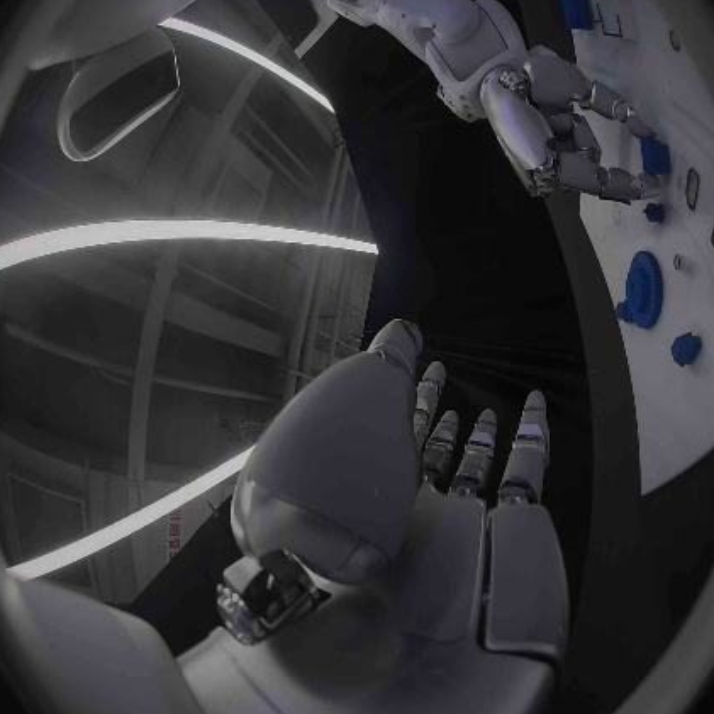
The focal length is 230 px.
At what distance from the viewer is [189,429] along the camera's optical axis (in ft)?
6.388

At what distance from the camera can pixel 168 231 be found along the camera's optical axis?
102.5cm

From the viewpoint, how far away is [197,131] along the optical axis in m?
1.628

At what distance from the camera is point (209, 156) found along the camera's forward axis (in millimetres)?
1567

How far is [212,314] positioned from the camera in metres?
1.663

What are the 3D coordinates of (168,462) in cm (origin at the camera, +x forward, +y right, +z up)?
(178.5, -187.3, -87.0)

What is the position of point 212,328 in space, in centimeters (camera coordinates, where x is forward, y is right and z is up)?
(168.3, -118.7, 17.3)

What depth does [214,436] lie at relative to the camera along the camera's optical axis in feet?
7.020

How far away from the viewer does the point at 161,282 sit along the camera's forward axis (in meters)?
1.346

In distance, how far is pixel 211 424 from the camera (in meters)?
2.107

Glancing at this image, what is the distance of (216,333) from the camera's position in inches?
66.92
